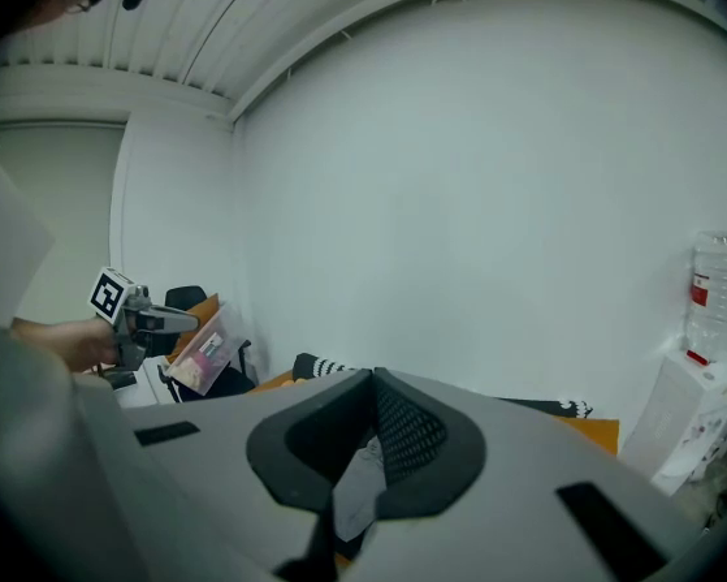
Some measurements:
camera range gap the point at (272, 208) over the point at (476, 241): 67.7 centimetres
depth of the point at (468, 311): 71.6 centimetres
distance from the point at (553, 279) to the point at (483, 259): 27.2 centimetres
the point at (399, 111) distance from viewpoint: 70.3 centimetres
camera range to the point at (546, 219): 49.8 centimetres
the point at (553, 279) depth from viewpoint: 52.0 centimetres
